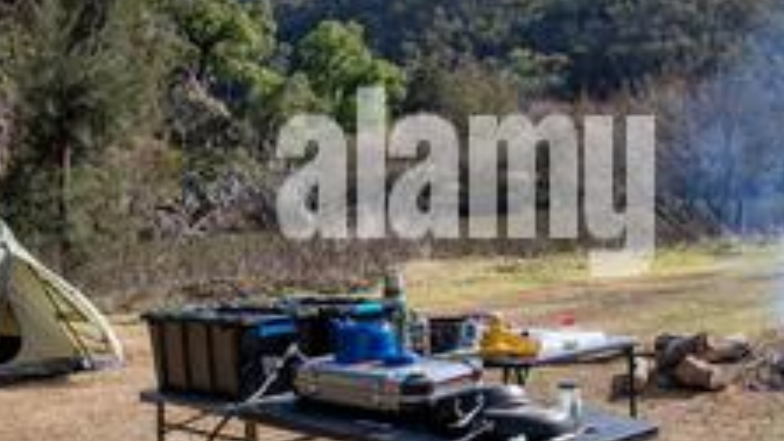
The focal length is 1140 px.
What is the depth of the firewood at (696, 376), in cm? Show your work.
Edge pixels: (673, 368), (728, 384)
Physical span ≈ 36.1 cm
Apparent span = √((728 − 673)² + (384 − 368)²) = 57 px
Depth = focal length × physical span / apparent span = 1140 × 36.1 / 57 = 722.0 cm
